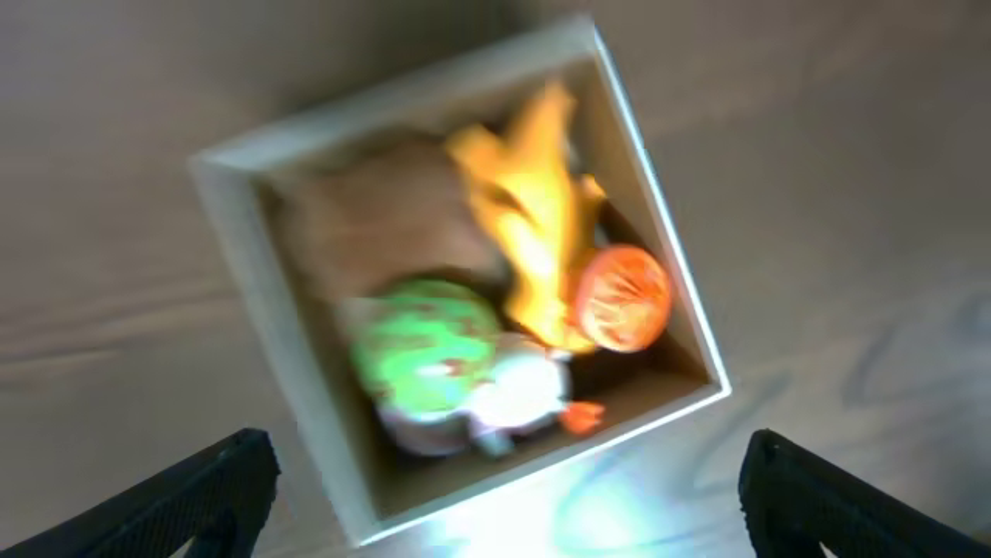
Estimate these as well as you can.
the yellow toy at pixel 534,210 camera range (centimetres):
26.6
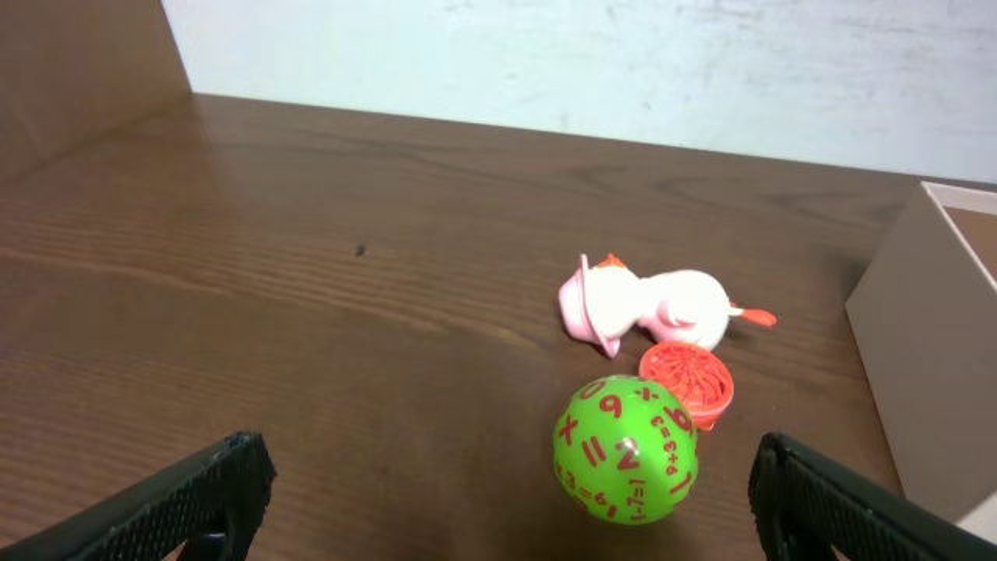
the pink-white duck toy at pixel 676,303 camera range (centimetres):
30.1
